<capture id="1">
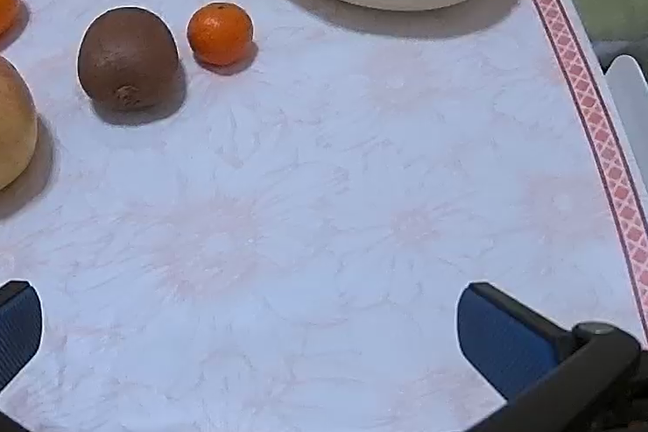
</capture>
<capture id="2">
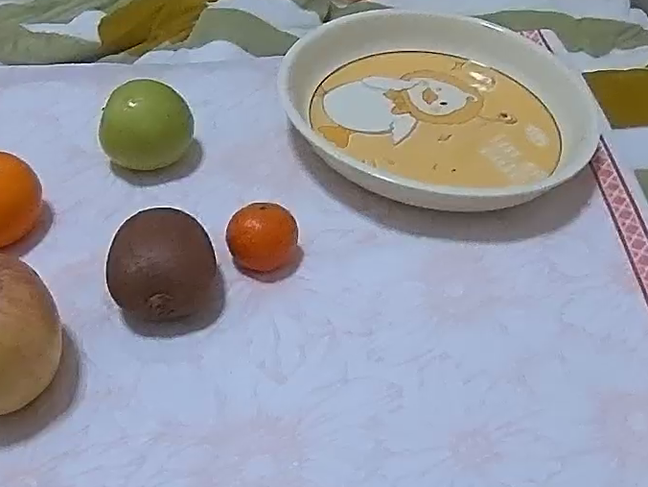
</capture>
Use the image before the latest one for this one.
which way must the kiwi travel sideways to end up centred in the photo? Right.
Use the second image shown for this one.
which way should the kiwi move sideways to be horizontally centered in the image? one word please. Right.
